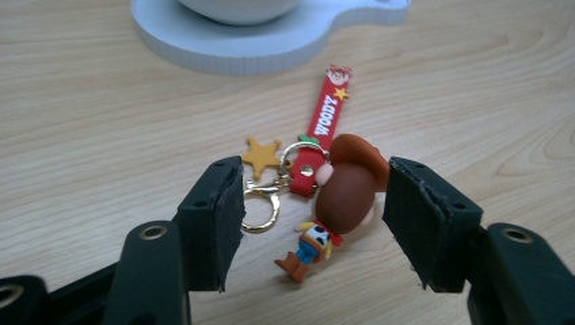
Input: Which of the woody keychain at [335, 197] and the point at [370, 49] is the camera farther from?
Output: the point at [370, 49]
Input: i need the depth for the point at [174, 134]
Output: 0.177m
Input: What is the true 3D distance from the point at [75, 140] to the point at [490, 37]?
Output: 0.364m
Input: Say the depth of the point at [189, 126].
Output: 0.182m
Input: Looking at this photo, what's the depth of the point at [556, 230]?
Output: 0.164m
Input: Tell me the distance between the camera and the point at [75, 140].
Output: 0.167m
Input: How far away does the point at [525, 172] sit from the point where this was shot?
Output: 0.187m
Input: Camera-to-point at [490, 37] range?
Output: 0.291m
